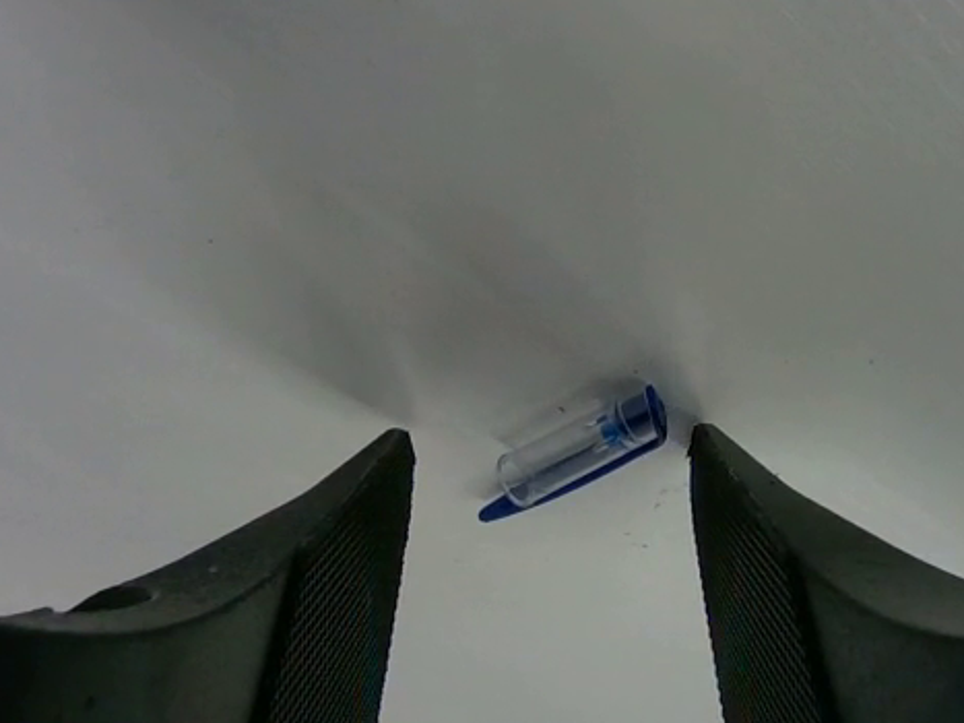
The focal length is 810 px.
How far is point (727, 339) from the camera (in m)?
0.136
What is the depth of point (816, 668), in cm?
7.5
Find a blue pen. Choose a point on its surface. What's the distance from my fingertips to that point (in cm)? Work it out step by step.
Where the fingertips would meet: at (545, 445), depth ≈ 14.9 cm
Blue pen: at (568, 459), depth ≈ 15.5 cm
Ahead = object depth - fingertip depth = 15.5 - 14.9 = 0.6 cm
Right of the fingertips ≈ 0.4 cm
Down from the fingertips ≈ 0.3 cm
Straight-line distance = √(ahead² + right² + down²) = √(0.6² + 0.4² + 0.3²) = 0.8 cm
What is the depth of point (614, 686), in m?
0.216
